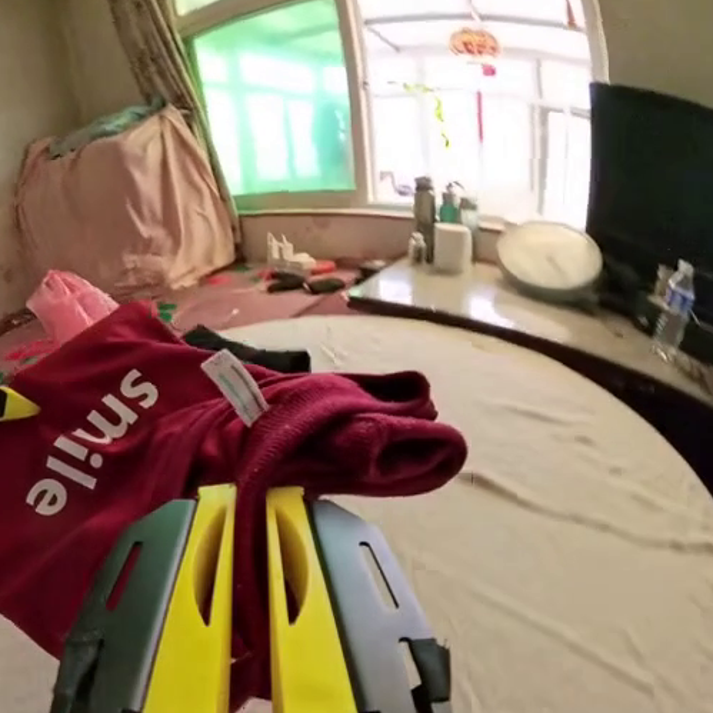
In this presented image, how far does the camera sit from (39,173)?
1566mm

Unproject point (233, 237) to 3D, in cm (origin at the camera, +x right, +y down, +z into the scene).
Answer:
(-52.6, -56.3, 179.7)

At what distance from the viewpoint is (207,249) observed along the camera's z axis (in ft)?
5.509

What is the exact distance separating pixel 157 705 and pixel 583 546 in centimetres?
50.7

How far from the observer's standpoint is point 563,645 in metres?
0.302

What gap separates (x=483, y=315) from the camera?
3.168 ft

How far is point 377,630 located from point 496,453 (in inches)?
20.93

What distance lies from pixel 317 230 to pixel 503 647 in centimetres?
160.8

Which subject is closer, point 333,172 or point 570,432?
point 570,432

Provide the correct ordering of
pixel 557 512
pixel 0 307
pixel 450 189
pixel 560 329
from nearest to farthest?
pixel 557 512
pixel 560 329
pixel 450 189
pixel 0 307

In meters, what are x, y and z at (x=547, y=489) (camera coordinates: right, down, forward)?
(0.262, 0.154, 0.496)

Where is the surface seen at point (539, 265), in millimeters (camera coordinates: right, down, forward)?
(525, -283, 1144)

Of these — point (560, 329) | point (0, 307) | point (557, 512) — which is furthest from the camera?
point (0, 307)

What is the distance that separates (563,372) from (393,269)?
63.1 cm

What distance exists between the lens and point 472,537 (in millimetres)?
418

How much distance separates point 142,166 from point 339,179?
0.804 metres

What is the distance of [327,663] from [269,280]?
153.2 cm

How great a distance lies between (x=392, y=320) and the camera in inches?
38.01

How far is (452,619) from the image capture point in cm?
32.5

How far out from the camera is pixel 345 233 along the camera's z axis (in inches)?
64.51

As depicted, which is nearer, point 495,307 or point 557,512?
point 557,512

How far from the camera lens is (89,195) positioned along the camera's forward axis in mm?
1489
